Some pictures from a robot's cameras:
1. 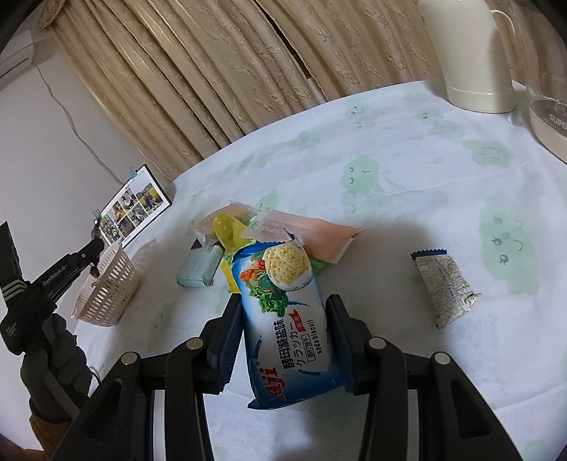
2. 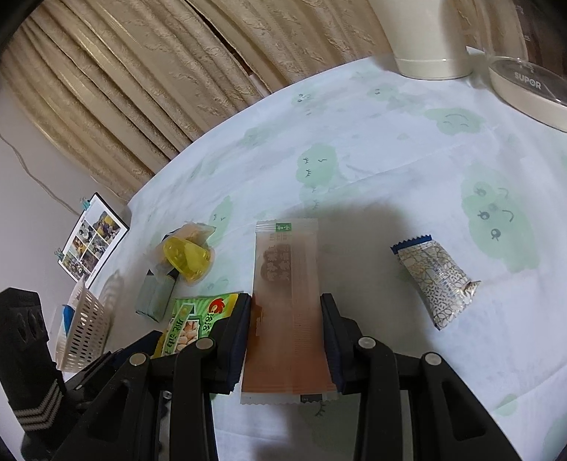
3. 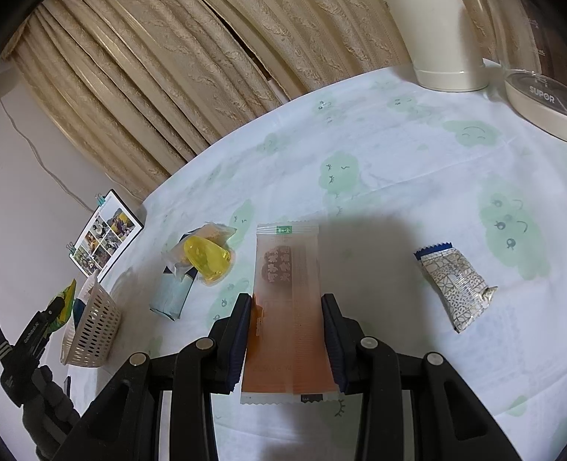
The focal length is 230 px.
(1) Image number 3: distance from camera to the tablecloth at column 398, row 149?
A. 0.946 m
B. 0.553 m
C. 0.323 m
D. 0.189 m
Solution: D
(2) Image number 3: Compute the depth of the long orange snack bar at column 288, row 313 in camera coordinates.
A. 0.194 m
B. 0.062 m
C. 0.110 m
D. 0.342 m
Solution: C
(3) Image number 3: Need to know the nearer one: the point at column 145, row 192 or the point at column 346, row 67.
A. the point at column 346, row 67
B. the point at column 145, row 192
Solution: A
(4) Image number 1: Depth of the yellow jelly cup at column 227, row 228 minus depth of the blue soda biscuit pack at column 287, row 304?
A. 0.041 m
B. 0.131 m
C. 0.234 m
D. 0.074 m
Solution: B
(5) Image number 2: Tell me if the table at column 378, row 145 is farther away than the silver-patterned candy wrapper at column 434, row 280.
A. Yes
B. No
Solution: A
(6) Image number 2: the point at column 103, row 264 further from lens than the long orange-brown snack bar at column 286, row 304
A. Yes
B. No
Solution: A
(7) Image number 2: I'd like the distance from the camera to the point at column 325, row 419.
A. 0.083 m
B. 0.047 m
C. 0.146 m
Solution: A
